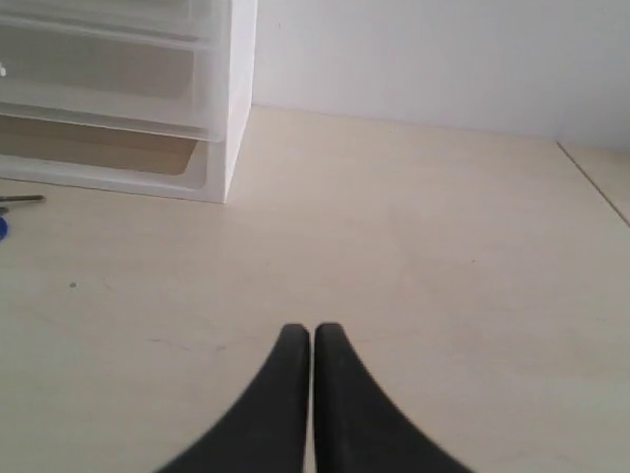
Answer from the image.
Would the surface at (403, 457) be farther from the viewpoint than the surface at (244, 294)?
Answer: No.
Along the viewing direction, how far away is the surface at (253, 65) (inches)? Roughly is fine.
Answer: ~24 inches.
What's the distance from my viewpoint to the surface at (189, 252) (inches)? Roughly is fine.
Answer: ~16 inches.
Distance from the surface at (244, 294) to the surface at (403, 457) (inches)? Roughly is fine.
Answer: ~13 inches.
For this image, determine the depth of the surface at (588, 163). Use inches. Roughly is fine.
Answer: ~26 inches.
Please give distance of the surface at (189, 252) from the surface at (588, 163). Use inches. Roughly is fine.
Answer: ~20 inches.
